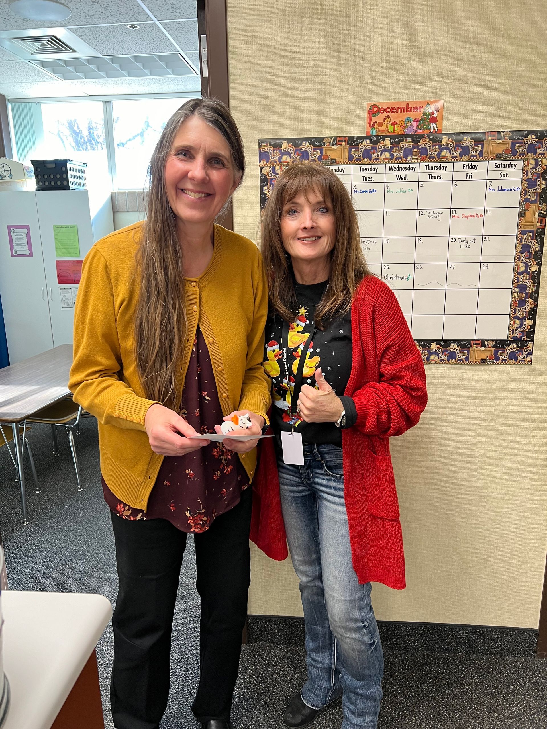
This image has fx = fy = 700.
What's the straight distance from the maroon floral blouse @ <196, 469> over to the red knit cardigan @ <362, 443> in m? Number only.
0.41
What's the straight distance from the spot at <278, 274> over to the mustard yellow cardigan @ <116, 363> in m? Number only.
0.46
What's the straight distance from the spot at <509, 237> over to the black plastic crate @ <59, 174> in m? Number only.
3.69
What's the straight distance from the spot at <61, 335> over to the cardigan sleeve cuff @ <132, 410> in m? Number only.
3.79
